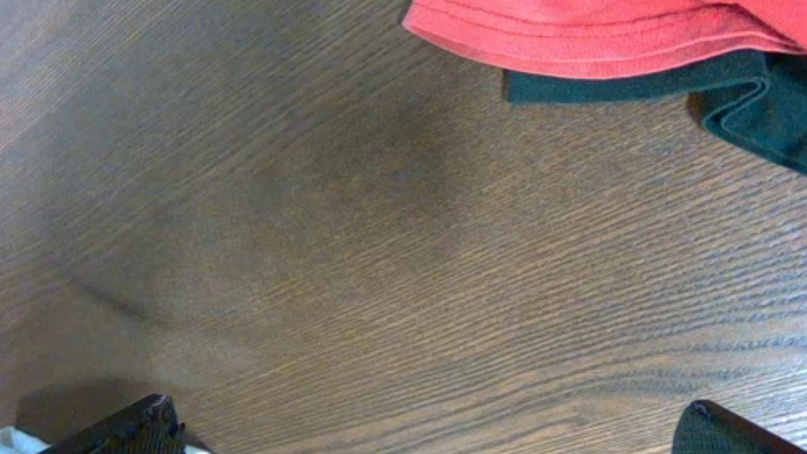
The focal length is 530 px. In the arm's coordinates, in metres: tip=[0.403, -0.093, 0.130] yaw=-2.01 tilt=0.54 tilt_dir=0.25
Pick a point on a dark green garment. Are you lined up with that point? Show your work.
Dark green garment: at (768, 104)
Where the gripper would land: (546, 308)
Gap right in the picture ≈ 0.079 m
Gap up in the picture ≈ 0.079 m
Picture right, in the arm's axes = (cos(yaw), sin(yaw)) = (cos(-2.01), sin(-2.01)) = (-0.425, -0.905)
Picture up, in the arm's axes = (-sin(yaw), cos(yaw)) = (0.905, -0.425)
Move = gap right × picture right + gap up × picture up = 0.079 × (-0.425, -0.905) + 0.079 × (0.905, -0.425) = (0.038, -0.105) m
New position = tip + move = (0.403, -0.093) + (0.038, -0.105) = (0.441, -0.198) m
Distance to move = √(0.038² + (-0.105)²) = 0.112 m
Lined up (within 0.02 m)? 0.112 ≥ 0.02, so no
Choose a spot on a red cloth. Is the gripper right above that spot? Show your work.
Red cloth: at (593, 9)
Where the gripper would land: (546, 308)
Gap right in the picture ≈ 0.019 m
Gap up in the picture ≈ 0.120 m
Picture right, in the arm's axes = (cos(yaw), sin(yaw)) = (cos(-2.01), sin(-2.01)) = (-0.425, -0.905)
Picture up, in the arm's axes = (-sin(yaw), cos(yaw)) = (0.905, -0.425)
Move = gap right × picture right + gap up × picture up = 0.019 × (-0.425, -0.905) + 0.120 × (0.905, -0.425) = (0.101, -0.068) m
New position = tip + move = (0.403, -0.093) + (0.101, -0.068) = (0.504, -0.161) m
Distance to move = √(0.101² + (-0.068)²) = 0.122 m
Lined up (within 0.02 m)? 0.122 ≥ 0.02, so no
